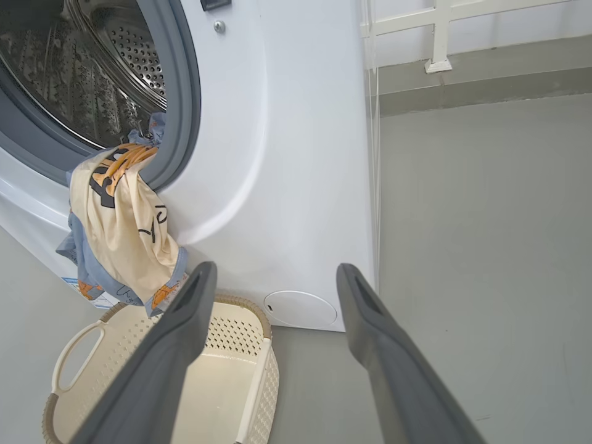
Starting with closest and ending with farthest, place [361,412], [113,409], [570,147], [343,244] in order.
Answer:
[113,409], [343,244], [361,412], [570,147]

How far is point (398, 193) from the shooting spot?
2.233ft

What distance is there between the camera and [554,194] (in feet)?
1.945

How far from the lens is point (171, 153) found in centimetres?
28.9

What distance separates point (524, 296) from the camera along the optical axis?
46.3 centimetres

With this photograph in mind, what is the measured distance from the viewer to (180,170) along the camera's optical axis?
31.2 centimetres

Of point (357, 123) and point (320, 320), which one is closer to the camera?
point (357, 123)

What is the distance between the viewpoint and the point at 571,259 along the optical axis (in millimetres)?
491

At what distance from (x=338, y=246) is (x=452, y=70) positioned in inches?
33.58

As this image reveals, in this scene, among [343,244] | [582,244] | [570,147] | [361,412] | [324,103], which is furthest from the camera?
[570,147]

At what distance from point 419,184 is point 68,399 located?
719 mm

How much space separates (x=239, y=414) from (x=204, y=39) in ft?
1.457

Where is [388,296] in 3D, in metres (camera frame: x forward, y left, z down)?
(0.503, -0.146, 0.120)

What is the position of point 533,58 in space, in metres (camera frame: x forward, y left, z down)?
(0.871, -0.645, -0.446)

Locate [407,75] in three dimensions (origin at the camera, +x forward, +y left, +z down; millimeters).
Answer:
(936, -329, -435)

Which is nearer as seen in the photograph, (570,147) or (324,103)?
(324,103)

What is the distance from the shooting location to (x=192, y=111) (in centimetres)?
26.0

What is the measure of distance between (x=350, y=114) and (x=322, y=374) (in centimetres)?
36.1

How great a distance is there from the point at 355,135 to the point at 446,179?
0.531m

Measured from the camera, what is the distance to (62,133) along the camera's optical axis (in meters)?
0.377

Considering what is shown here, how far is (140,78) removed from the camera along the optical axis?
1.859ft

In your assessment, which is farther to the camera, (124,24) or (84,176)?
(124,24)

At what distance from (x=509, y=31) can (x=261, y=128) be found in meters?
1.050
